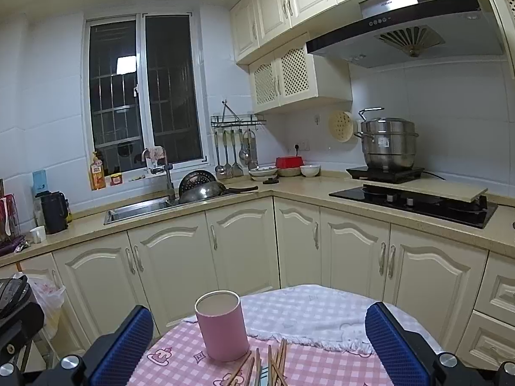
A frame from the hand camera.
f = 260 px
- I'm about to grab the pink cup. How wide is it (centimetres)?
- around 7.7 cm
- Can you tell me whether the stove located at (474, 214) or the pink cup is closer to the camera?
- the pink cup
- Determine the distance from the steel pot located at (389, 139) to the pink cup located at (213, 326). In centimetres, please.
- around 106.0 cm
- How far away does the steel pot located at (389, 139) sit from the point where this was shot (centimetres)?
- around 102.5 cm
